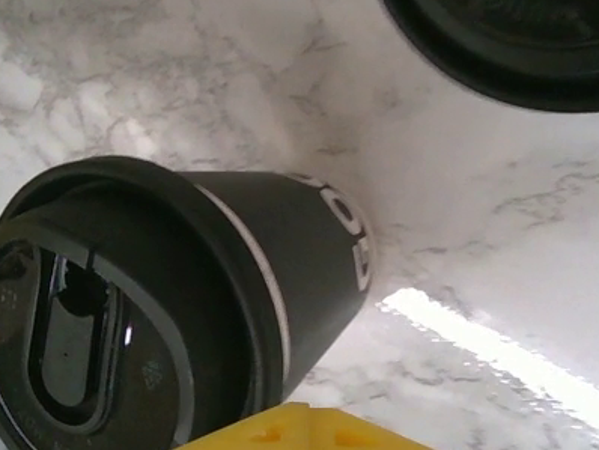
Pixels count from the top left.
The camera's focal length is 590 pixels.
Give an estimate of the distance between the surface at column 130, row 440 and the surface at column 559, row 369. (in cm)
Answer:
14.6 cm
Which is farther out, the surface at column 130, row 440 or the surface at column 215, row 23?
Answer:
the surface at column 215, row 23
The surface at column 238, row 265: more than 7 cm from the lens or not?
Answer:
yes
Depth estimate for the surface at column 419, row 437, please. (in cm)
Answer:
23.4 cm
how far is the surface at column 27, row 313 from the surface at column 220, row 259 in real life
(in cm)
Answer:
5.1 cm
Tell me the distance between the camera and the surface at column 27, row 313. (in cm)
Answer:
14.1 cm
